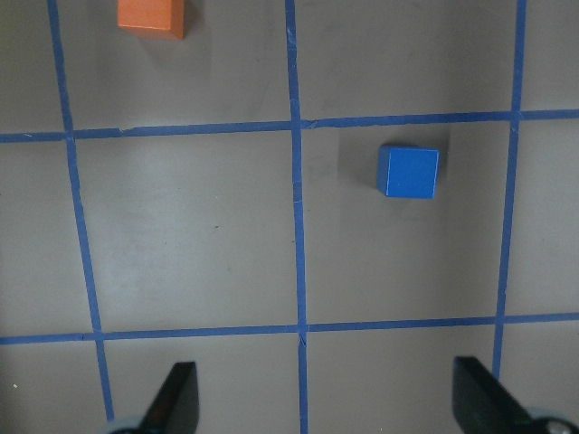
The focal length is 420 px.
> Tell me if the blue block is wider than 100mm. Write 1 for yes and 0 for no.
0
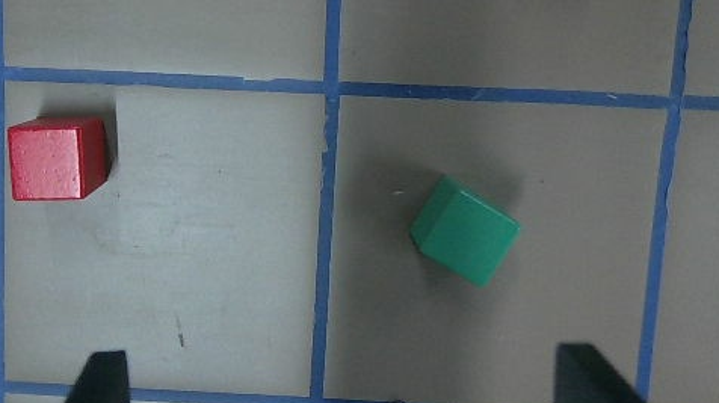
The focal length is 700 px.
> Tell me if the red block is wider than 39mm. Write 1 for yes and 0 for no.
1
